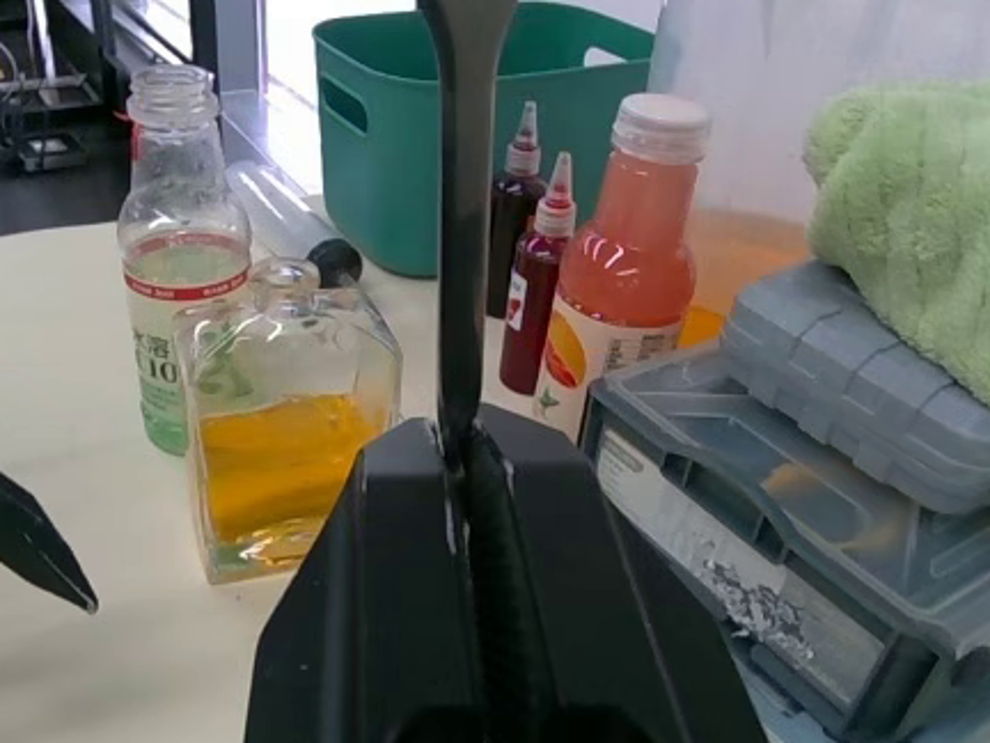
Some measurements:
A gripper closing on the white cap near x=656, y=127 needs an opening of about 0.04 meters.
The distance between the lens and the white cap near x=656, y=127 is 0.38 meters.
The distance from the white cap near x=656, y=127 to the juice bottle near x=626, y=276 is 0.07 meters.
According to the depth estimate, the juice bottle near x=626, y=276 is 0.40 meters from the camera.
